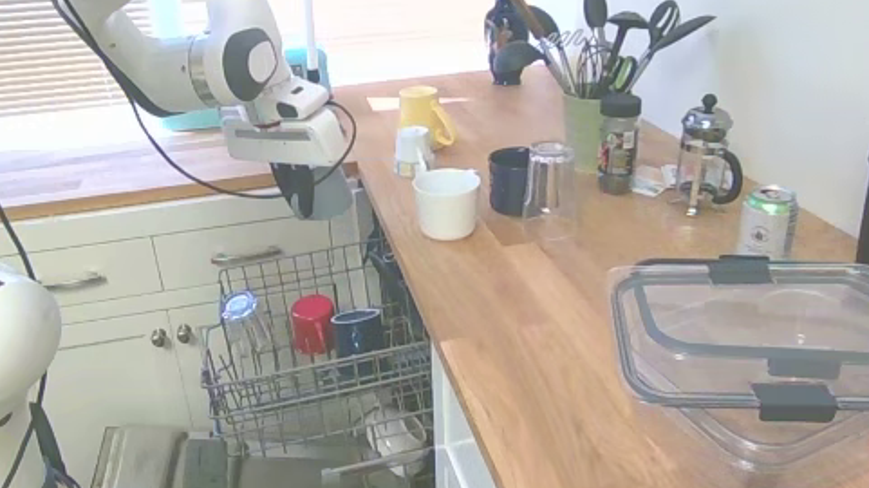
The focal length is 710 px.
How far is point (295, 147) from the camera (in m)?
1.01
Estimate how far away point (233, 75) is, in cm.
85.1
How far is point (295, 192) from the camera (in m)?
1.08
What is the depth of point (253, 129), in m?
1.04
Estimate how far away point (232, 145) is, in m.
1.08
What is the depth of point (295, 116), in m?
0.95
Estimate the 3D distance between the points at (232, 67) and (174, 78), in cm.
7.8
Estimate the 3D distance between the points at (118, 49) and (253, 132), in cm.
25.6
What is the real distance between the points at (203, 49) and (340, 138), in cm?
23.1
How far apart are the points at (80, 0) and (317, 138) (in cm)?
35.7
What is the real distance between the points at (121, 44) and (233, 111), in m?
0.24
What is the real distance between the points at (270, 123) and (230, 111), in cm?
9.1
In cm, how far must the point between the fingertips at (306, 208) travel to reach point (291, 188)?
4.4
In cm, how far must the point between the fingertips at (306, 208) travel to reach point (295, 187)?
4.9
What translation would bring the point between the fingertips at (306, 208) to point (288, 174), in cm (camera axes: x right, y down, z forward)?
-2.2, -5.3, -3.5
